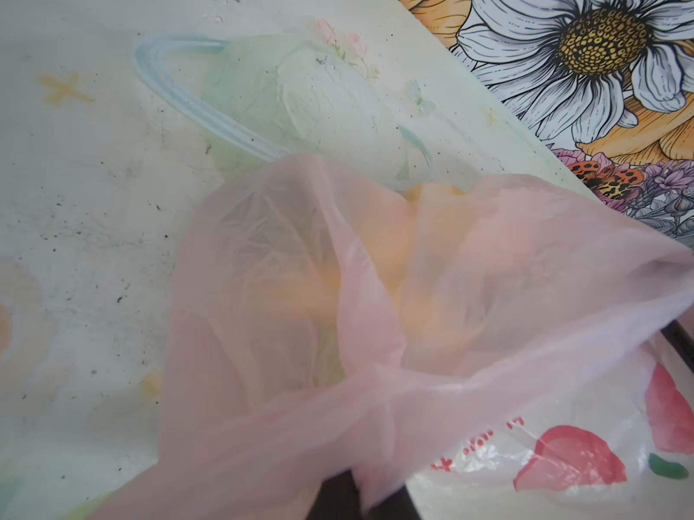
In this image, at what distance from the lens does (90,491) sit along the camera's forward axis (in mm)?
153

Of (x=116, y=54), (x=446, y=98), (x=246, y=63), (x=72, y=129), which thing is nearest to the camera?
(x=72, y=129)

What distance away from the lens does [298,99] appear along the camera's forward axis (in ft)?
0.863

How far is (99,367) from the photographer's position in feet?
0.538

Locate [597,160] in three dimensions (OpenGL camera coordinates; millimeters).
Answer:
(463, 172, -506)

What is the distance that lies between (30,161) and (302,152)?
6.39 inches

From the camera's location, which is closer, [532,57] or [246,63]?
[246,63]

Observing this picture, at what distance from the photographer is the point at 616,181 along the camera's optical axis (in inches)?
21.08

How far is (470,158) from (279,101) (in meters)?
0.250

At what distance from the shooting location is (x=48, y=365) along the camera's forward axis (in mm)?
156

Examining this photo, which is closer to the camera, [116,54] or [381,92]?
[116,54]

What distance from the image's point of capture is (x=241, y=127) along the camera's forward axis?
9.11 inches

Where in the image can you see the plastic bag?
(409, 315)

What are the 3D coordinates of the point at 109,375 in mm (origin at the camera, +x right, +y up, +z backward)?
(-125, -57, -165)

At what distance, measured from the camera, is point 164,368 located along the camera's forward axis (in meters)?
0.176

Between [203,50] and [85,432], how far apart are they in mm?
246

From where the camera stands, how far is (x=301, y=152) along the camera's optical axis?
25.1cm

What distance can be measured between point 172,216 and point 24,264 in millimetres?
69
